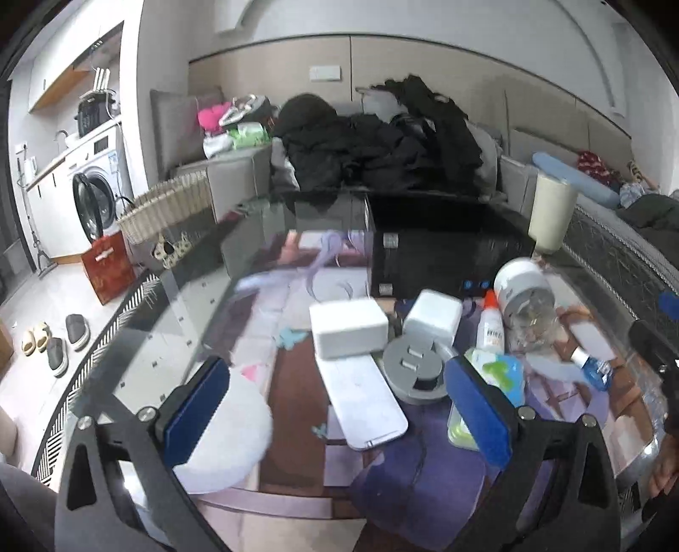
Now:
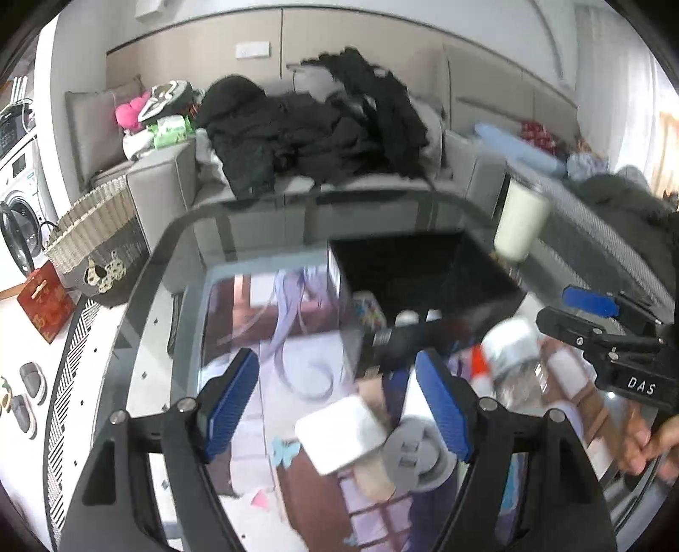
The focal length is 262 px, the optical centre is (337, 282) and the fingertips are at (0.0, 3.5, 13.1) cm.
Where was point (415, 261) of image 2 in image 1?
[443, 225]
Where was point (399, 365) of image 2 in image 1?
[411, 295]
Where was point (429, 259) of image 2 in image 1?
[456, 225]
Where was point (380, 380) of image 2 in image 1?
[394, 303]
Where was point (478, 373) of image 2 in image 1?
[488, 307]
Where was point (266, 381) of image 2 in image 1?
[295, 290]
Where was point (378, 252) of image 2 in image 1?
[409, 209]
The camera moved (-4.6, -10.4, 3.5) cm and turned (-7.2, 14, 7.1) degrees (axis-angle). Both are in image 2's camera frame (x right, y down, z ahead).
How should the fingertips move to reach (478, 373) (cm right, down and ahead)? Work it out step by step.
In image 1: (488, 307)
Lens distortion: too large to triangulate
Depth by eye: about 20.5 cm
Right of the camera: about 12.9 cm
Down from the camera: about 8.4 cm
From the fingertips = (right, down, depth) - fingertips = (12.9, 8.4, 20.5) - (0.0, 3.5, 13.1) = (12.9, 4.9, 7.4) cm
Would the fingertips close on that exact spot? no
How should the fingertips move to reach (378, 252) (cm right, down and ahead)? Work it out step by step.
In image 1: (409, 209)
Lens distortion: small
Corrected for the turn = (409, 209) rotated by (7.2, -14, -7.1) degrees = (333, 170)
Disparity in y = 170 - 252 = -82 px
Pixels from centre = 170 - 282 = -112 px
Depth = (focal length * move down - pixels from centre * move ahead) / disparity = (262 * (-10.4) - (-112) * 3.5) / (-82) = (-2724.8 - (-392)) / (-82) = -2332.8 / (-82) = 28.4 cm
Right of the camera = (x - centre x) * depth / focal length = (378 - 337) * 28.4 / 262 = 4.4 cm
Down from the camera = (y - centre y) * depth / focal length = (252 - 282) * 28.4 / 262 = -3.3 cm
From the fingertips = (right, down, depth) - fingertips = (4.4, -3.3, 28.4) - (0.0, 3.5, 13.1) = (4.4, -6.8, 15.3) cm
Would the fingertips close on that exact spot? no
